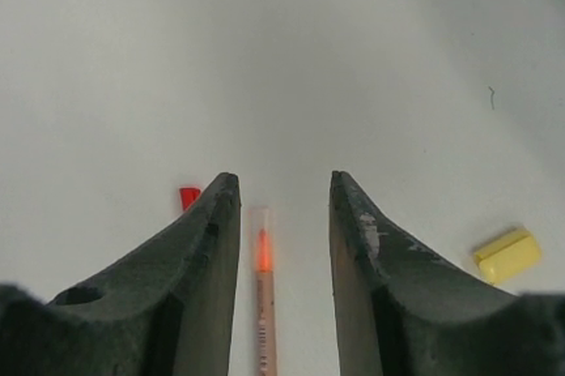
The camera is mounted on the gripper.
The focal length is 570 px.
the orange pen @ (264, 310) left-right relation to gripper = left
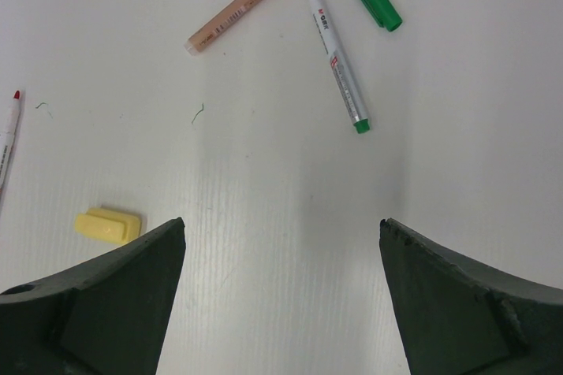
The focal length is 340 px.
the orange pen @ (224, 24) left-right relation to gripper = left
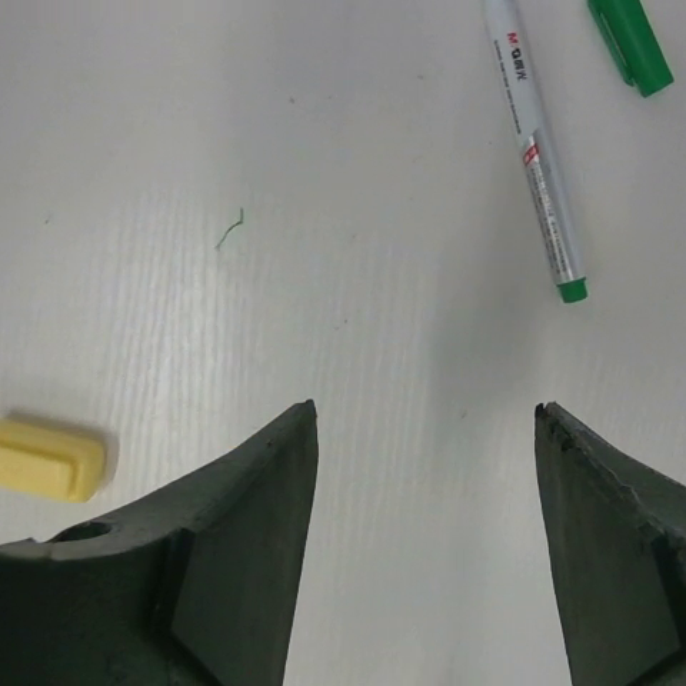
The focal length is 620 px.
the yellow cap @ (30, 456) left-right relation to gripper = left
